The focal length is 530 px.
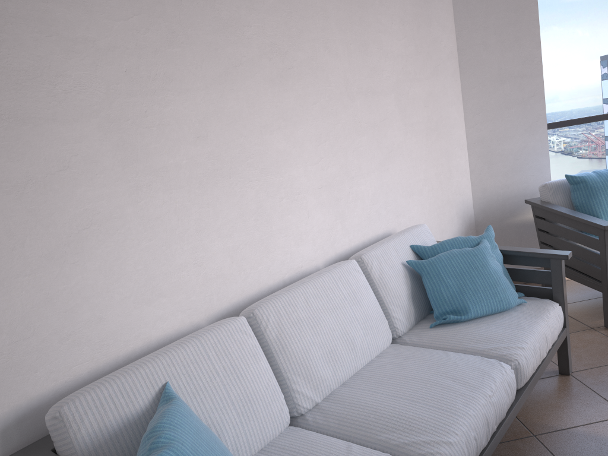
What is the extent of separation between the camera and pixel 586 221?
2.91 m

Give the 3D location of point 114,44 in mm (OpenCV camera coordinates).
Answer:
(-568, -552, 1582)

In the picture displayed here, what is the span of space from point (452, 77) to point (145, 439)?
3007mm

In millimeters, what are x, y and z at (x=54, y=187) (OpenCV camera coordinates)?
(-680, -109, 1438)

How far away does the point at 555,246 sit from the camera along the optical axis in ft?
10.8

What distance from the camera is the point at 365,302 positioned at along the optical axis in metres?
2.14

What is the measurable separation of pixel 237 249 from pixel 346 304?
0.48 m

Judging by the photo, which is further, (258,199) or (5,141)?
(258,199)

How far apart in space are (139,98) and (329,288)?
3.18ft

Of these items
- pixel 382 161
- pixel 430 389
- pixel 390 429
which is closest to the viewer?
pixel 390 429

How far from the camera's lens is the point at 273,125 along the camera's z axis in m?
2.12

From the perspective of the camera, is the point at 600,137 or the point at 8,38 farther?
the point at 600,137

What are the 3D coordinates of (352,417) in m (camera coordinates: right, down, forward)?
(0.16, 0.61, 1.68)

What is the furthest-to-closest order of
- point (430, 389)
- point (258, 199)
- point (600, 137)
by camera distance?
point (600, 137), point (258, 199), point (430, 389)

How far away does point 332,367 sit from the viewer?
6.18ft

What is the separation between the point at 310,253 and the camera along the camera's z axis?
2.29 meters

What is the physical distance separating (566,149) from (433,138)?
1.50 metres

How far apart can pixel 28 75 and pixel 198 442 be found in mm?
1036

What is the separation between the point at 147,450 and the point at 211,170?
994 millimetres

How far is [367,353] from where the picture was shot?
80.4 inches

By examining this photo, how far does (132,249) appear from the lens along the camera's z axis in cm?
162

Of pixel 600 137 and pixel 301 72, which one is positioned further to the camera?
pixel 600 137

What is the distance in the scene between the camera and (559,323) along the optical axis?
91.7 inches
